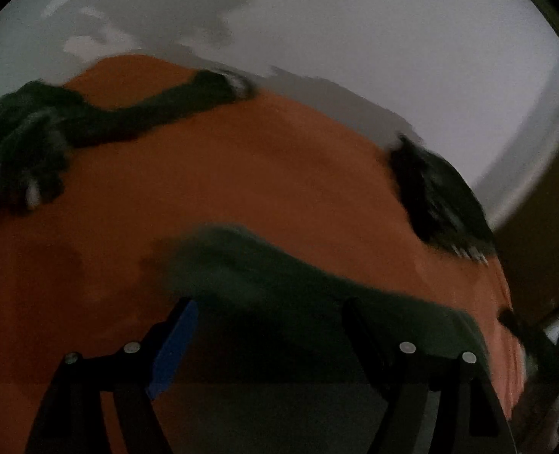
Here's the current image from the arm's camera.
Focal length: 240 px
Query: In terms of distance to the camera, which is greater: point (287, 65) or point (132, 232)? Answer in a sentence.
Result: It would be point (287, 65).
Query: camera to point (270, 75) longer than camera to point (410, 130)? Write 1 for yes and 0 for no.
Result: 0
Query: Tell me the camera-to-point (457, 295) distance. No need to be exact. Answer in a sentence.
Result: It's about 14 inches away.
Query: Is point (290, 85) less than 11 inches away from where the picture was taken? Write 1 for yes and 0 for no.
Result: 0
